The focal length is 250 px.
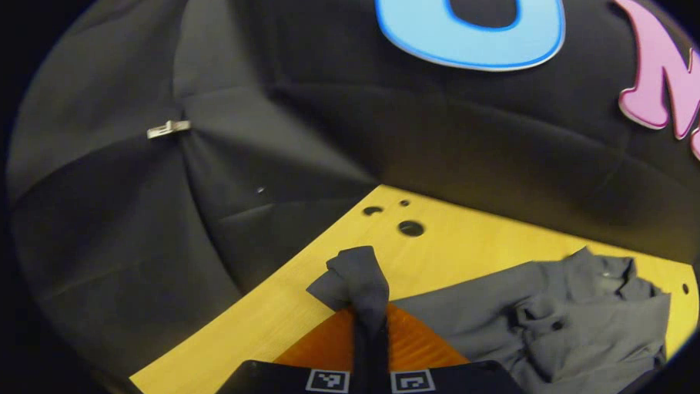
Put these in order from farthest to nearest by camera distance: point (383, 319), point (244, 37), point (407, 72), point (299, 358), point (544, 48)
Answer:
1. point (244, 37)
2. point (407, 72)
3. point (544, 48)
4. point (383, 319)
5. point (299, 358)

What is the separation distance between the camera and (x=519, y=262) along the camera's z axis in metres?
0.35

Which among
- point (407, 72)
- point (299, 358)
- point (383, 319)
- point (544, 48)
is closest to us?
point (299, 358)

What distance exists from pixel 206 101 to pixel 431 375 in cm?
66.5

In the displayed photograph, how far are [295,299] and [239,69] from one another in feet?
1.91

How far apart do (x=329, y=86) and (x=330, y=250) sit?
358 mm

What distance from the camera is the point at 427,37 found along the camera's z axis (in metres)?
0.29

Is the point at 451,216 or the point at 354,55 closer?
the point at 354,55

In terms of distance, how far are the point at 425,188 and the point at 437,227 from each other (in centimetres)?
10.5

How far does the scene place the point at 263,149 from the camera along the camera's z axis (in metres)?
0.57

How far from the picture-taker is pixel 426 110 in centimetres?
38.4

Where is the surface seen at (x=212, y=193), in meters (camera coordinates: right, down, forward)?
(-0.350, -0.009, 0.560)

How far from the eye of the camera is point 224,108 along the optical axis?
0.51 metres

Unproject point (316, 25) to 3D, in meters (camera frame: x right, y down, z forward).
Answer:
(-0.075, -0.374, 0.366)

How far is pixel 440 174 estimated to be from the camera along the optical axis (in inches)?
18.39

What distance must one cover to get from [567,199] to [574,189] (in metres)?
0.03

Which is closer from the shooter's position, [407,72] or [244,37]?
[407,72]

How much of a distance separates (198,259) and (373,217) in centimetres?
48.3

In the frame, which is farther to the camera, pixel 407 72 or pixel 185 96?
pixel 185 96

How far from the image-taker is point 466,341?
0.736ft

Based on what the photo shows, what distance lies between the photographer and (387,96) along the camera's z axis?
0.40 m

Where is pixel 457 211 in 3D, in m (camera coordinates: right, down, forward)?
(0.236, 0.037, 0.504)

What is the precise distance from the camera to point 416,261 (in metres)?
0.39
